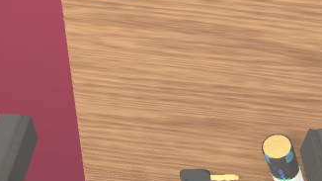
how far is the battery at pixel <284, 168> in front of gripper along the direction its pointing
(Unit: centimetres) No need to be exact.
approximately 8 centimetres
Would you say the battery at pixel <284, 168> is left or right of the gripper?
right
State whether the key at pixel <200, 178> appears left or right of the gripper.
right
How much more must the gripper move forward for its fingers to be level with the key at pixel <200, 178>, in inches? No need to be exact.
approximately 4 inches
